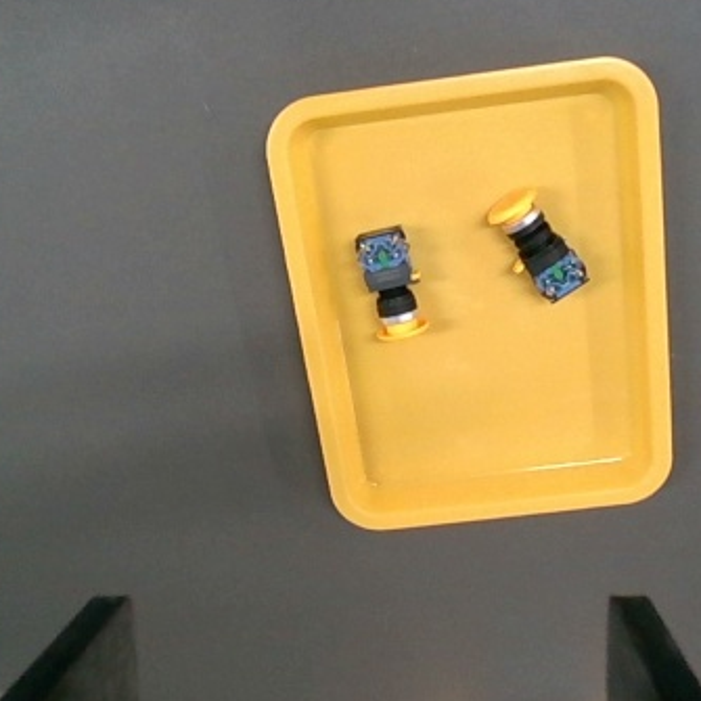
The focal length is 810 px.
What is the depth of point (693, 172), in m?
0.575
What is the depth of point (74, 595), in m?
0.704
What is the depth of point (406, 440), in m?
0.647
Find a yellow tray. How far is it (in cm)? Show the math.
Pixel: (526, 404)
Endpoints: (456, 79), (513, 516)
Size in the image = √((513 − 456)² + (516 − 79)²) = 441 px
Physical size ≈ 33.3 cm
Depth = focal length × physical size / size in the image = 810 × 33.3 / 441 = 61.2 cm
